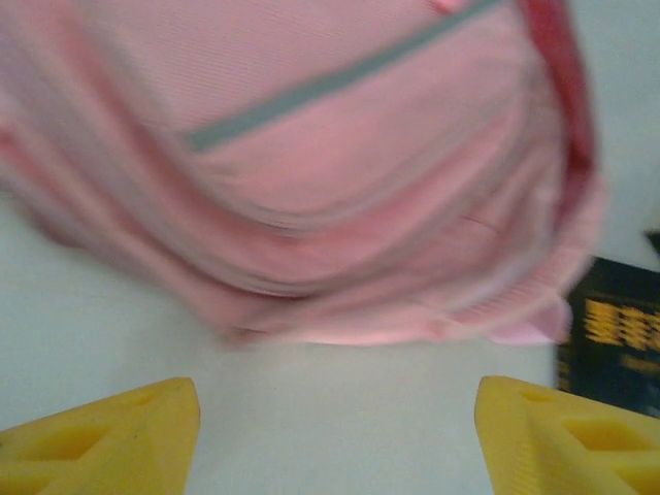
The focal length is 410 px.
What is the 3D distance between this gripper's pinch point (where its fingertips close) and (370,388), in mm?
138

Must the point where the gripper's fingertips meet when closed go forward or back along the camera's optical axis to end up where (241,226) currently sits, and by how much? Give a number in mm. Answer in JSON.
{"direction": "forward", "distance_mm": 68}

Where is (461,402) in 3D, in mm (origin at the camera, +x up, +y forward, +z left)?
(-93, 241, -78)

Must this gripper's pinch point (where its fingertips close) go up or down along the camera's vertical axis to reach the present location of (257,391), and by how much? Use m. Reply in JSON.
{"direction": "down", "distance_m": 0.037}

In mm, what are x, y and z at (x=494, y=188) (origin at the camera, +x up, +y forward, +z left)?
(31, 217, -88)

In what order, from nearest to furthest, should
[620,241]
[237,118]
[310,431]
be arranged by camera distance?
1. [237,118]
2. [310,431]
3. [620,241]

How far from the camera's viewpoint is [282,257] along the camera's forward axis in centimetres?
16.5

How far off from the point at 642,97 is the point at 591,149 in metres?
0.219

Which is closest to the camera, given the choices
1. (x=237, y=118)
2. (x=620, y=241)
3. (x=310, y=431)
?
(x=237, y=118)

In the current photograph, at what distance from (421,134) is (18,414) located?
0.698ft

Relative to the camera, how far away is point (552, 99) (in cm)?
24.3

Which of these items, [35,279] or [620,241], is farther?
[620,241]

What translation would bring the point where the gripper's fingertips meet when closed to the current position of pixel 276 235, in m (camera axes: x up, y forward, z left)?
(0.039, 0.072, 0.023)

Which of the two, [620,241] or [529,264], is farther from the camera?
[620,241]

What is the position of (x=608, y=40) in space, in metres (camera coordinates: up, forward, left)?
(0.193, 0.376, -0.261)

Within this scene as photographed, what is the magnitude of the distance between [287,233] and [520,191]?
0.134m

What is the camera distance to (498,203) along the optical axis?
214mm

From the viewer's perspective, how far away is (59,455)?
0.069m

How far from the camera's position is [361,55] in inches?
7.42

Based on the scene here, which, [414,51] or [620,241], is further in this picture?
[620,241]

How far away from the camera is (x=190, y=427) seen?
0.298 ft

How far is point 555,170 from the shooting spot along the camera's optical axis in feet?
0.747

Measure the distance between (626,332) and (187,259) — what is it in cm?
29.8

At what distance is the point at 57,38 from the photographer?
0.465 feet

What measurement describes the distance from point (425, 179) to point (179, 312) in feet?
0.440

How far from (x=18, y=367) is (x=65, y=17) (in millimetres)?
140

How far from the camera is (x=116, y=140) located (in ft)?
0.482
